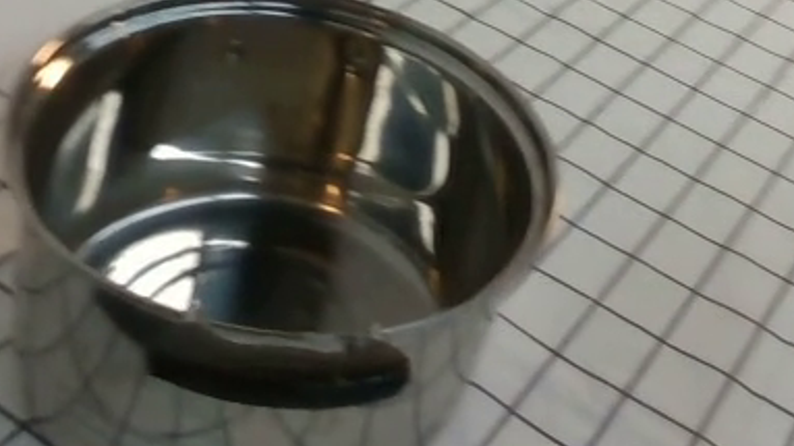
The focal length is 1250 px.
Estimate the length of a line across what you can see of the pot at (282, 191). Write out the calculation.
Real span: about 20.2 cm
Opposite edges: (18, 261), (542, 241)
Span in the image = sqrt((542 - 18)^2 + (261 - 241)^2) = 524 px
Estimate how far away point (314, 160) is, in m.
0.640
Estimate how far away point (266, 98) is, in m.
0.630
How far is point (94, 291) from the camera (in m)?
0.431
